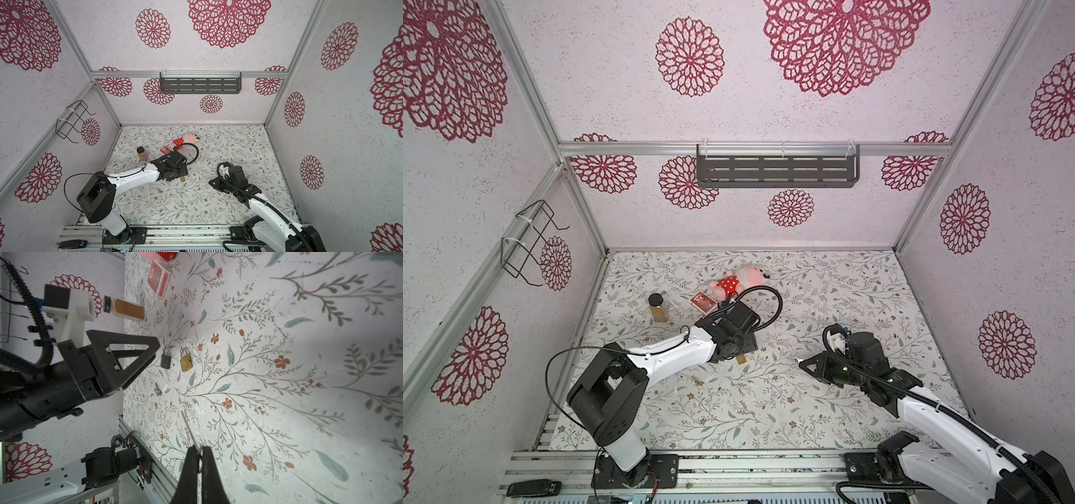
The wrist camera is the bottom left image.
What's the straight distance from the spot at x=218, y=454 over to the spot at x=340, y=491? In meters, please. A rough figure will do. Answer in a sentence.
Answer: The real-world distance between the spot at x=218, y=454 and the spot at x=340, y=491 is approximately 0.14 m.
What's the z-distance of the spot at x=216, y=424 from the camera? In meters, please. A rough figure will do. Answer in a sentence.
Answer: Measured from the camera, the spot at x=216, y=424 is 0.22 m away.
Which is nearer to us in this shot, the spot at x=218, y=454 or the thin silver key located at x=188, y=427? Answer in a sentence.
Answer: Out of the spot at x=218, y=454 and the thin silver key located at x=188, y=427, closest to the camera is the spot at x=218, y=454.
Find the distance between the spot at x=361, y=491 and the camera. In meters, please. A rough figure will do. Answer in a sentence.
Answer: In this image, the depth of the spot at x=361, y=491 is roughly 0.11 m.
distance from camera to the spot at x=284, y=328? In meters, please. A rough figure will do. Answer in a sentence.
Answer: The scene depth at the spot at x=284, y=328 is 0.15 m.
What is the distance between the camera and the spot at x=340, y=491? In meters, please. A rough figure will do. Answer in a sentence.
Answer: The spot at x=340, y=491 is at a depth of 0.12 m.
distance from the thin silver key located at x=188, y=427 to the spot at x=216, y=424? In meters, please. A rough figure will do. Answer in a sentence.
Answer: The spot at x=216, y=424 lies at a distance from the thin silver key located at x=188, y=427 of about 0.06 m.
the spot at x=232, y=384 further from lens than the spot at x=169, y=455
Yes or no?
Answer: no
